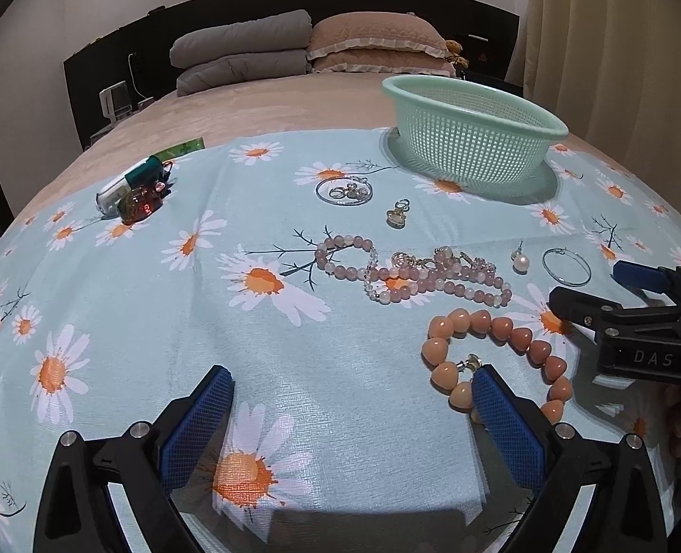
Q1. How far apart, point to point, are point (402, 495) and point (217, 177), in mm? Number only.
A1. 271

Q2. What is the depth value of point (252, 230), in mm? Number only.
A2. 189

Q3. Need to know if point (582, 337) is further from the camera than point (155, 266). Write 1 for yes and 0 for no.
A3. 0

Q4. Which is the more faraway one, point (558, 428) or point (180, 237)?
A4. point (180, 237)

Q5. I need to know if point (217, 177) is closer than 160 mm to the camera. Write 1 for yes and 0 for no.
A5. 0

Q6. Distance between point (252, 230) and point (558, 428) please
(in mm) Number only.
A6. 192

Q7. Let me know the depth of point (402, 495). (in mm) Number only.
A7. 83

